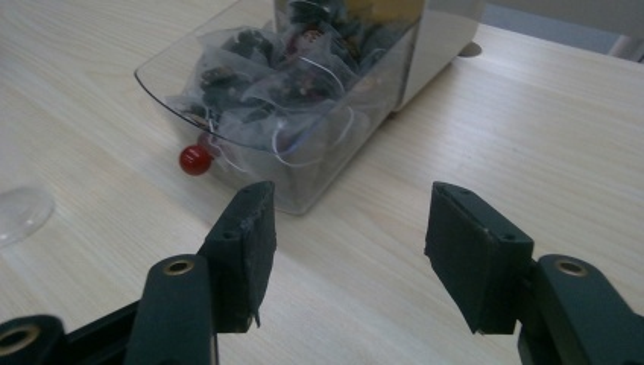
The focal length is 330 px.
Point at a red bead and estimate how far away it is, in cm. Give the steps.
Pixel: (195, 158)
Edge pixels: (184, 149), (206, 171)
Span in pixels = sqrt((206 - 184)^2 + (171 - 149)^2) = 31 px
Actual span ≈ 1.6 cm
Depth = focal length * actual span / span in pixels = 330 * 1.6 / 31 = 17.0 cm
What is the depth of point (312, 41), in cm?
22.1
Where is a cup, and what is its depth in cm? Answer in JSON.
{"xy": [25, 196], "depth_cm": 20.5}
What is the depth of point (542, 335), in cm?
6.3
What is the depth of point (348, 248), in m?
0.188
